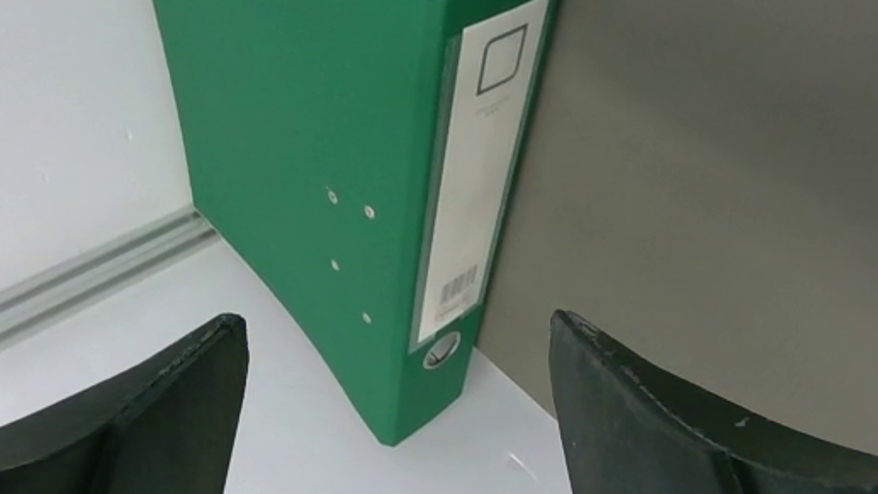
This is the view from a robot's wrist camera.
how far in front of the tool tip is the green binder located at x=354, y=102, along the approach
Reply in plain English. Projected onto the approach axis, the distance from the fingertips to the green binder located at x=354, y=102 comes to 146 millimeters.
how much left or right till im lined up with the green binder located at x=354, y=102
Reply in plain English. The left/right gap between the gripper fingers and the green binder located at x=354, y=102 measures 18 millimeters to the left.
